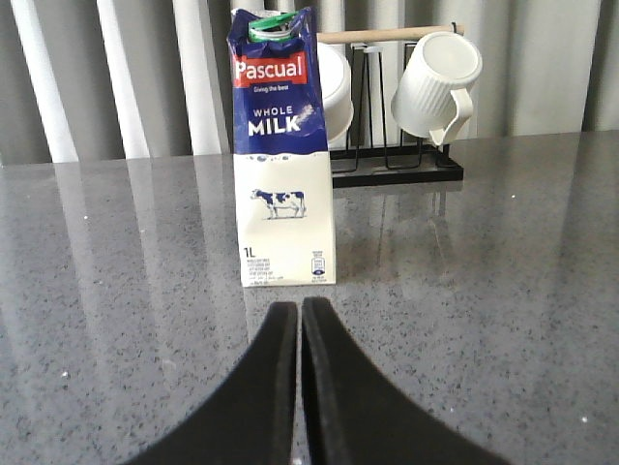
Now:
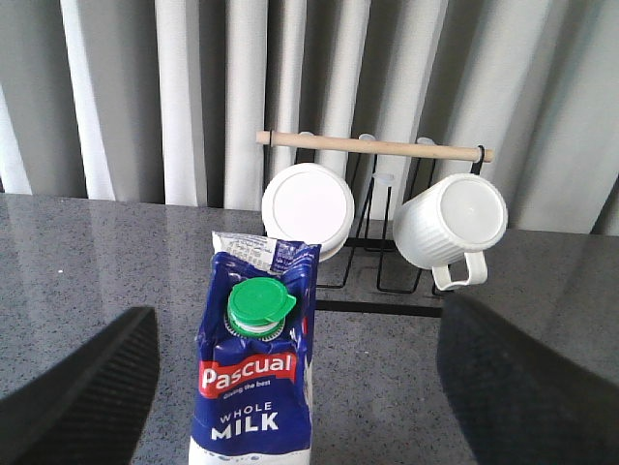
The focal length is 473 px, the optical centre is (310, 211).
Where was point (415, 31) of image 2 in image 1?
out of view
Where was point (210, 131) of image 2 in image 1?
[224, 81]
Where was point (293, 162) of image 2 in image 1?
hidden
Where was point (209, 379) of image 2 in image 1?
[240, 69]
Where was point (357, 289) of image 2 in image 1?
[368, 170]
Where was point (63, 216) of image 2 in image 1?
[107, 169]
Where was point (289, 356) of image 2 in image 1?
[299, 57]
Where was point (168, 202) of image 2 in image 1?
[195, 153]
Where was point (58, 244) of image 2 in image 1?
[106, 181]
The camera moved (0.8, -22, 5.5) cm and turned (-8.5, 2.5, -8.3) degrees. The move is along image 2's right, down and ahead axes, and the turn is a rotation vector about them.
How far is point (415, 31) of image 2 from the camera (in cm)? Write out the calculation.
Same point in image 1: out of view, so can't triangulate
Depth ≈ 54.9 cm
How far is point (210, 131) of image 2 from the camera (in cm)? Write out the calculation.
Same point in image 1: (224, 81)
Lens distortion: small
Corrected for the turn = (224, 81) rotated by (8.5, -2.5, 8.3) degrees = (223, -13)
Shift in y = -13 − 131 = -144 px
Pixels from centre = -13 − 211 = -224 px
Depth = (focal length × move down − pixels from centre × move ahead) / shift = (473 × (-22) − (-224) × 5.5) / (-144) = (-10406 − (-1232)) / (-144) = -9174 / (-144) = 63.7 cm
